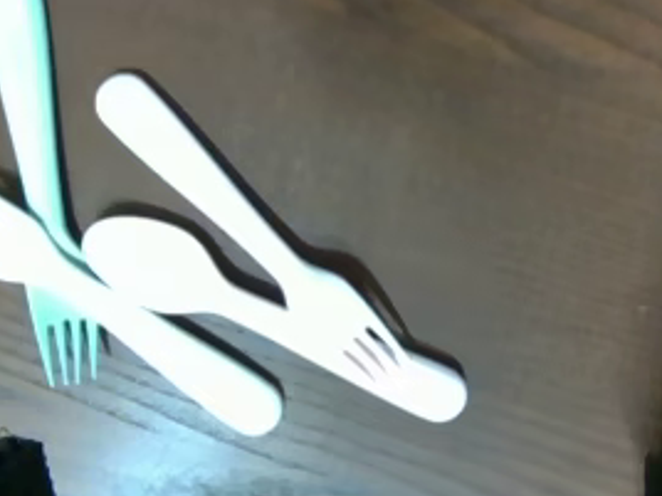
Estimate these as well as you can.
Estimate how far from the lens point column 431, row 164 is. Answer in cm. About 31.8 centimetres.
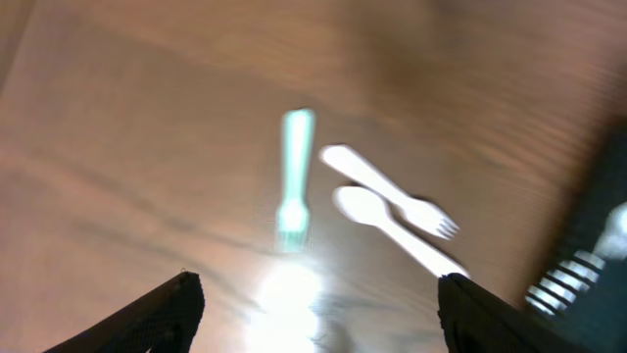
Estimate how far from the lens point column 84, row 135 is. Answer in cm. About 40.2 centimetres.
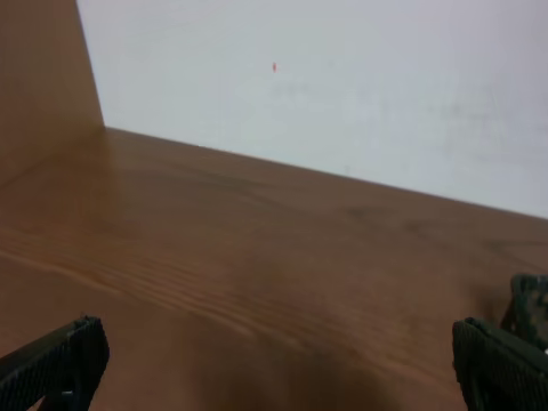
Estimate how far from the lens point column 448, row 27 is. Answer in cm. About 48.3 centimetres.
